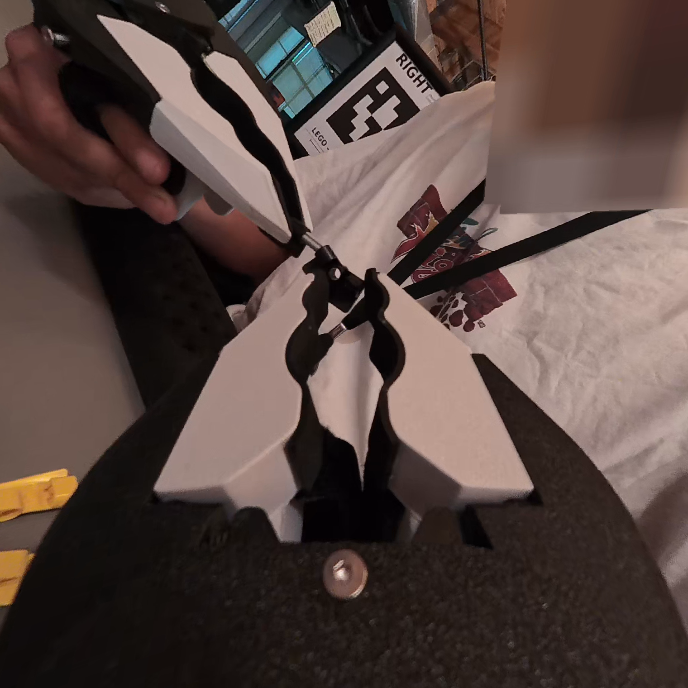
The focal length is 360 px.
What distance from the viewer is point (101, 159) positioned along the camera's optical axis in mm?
154

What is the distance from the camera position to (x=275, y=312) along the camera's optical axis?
0.364 feet

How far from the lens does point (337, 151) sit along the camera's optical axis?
39.7 centimetres

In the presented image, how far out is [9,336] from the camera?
16.8 cm

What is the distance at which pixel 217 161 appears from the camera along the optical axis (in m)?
0.134

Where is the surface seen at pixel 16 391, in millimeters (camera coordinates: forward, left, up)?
(156, 136, -19)

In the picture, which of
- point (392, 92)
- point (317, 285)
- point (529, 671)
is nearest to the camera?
point (529, 671)

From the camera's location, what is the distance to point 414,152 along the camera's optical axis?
34.9 cm

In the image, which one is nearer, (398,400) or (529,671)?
(529,671)

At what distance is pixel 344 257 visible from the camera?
32.9 centimetres

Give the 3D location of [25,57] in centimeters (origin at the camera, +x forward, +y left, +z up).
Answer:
(15.0, 13.6, 12.3)

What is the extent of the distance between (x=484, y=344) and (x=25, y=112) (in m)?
0.290

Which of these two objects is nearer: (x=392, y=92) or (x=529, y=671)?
(x=529, y=671)

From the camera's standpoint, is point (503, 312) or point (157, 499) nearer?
point (157, 499)

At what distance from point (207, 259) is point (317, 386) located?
0.209m

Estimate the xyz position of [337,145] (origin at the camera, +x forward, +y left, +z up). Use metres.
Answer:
(0.713, 0.011, 0.406)

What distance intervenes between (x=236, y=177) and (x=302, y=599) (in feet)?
0.443

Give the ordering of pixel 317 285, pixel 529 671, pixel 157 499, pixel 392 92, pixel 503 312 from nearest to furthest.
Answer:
pixel 529 671
pixel 157 499
pixel 317 285
pixel 503 312
pixel 392 92

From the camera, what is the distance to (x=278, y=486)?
7.0cm

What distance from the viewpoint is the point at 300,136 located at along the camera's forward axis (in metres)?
0.723

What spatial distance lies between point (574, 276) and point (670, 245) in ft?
0.214

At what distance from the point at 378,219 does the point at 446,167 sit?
82 mm

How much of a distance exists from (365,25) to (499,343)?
6.015 m
